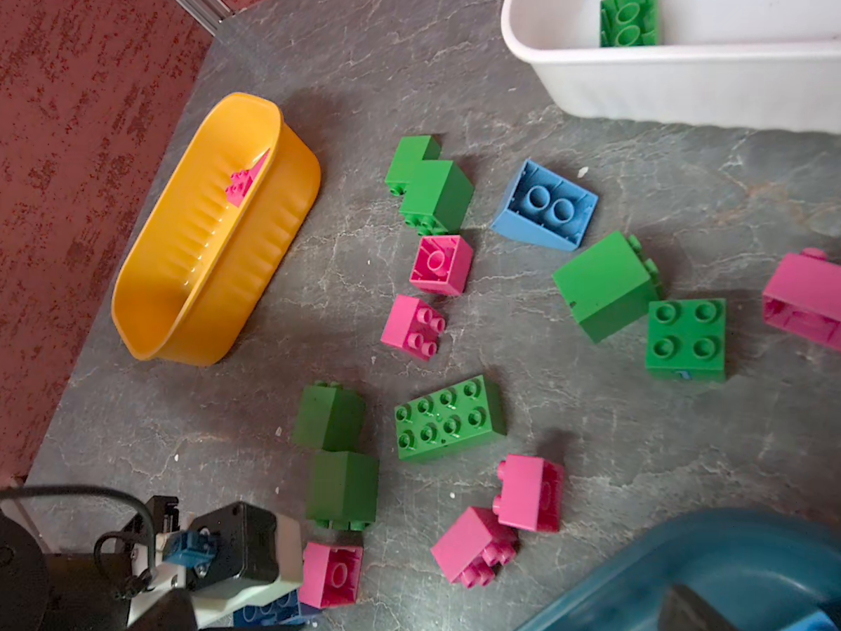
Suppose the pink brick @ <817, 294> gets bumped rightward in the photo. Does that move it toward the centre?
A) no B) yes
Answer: A)
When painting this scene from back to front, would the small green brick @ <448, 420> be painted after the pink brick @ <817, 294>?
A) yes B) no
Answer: B)
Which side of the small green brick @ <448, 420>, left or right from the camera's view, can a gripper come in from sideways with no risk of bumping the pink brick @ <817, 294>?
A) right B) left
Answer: B)
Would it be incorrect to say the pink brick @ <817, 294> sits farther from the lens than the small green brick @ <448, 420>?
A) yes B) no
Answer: A)
